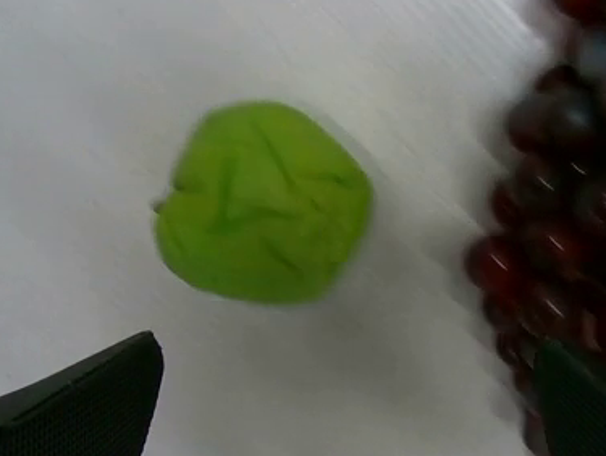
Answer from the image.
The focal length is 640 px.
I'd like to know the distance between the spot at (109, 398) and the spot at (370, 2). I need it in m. 0.167 meters.
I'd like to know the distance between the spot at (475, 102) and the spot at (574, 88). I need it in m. 0.054 meters.
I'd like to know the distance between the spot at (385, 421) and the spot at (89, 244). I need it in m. 0.145 meters.
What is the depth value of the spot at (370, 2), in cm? 23.0 centimeters.
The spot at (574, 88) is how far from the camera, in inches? 7.0 inches.
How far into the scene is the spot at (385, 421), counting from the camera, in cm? 26.7 centimeters.
